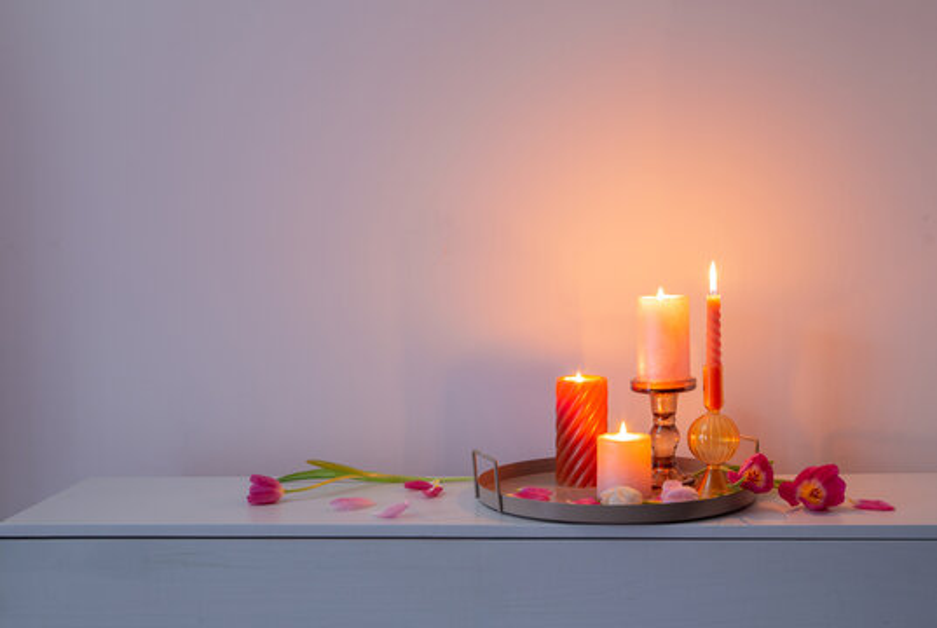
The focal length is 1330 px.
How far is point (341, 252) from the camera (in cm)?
207.5
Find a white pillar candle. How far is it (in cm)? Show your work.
Pixel: (663, 337)
Edges: (662, 288), (662, 381)
Apparent span = 381 − 288 = 93 px
Physical span ≈ 12.8 cm
Depth = focal length × physical span / apparent span = 1330 × 12.8 / 93 = 183.1 cm
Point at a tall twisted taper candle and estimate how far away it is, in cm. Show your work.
Pixel: (714, 346)
Edges: (712, 410), (714, 262)
Apparent span = √((714 − 712)² + (410 − 262)²) = 148 px
Physical span ≈ 20.5 cm
Depth = focal length × physical span / apparent span = 1330 × 20.5 / 148 = 184.2 cm
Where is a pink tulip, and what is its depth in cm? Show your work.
Pixel: (815, 489)
Edges: (779, 494), (845, 484)
Apparent span = √((845 − 779)² + (494 − 484)²) = 67 px
Physical span ≈ 8.7 cm
Depth = focal length × physical span / apparent span = 1330 × 8.7 / 67 = 172.7 cm
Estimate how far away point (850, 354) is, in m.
2.04
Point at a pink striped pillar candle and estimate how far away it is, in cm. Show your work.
Pixel: (580, 428)
Edges: (574, 485), (585, 375)
Apparent span = √((585 − 574)² + (485 − 375)²) = 111 px
Physical span ≈ 15.6 cm
Depth = focal length × physical span / apparent span = 1330 × 15.6 / 111 = 186.9 cm
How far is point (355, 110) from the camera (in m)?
2.07
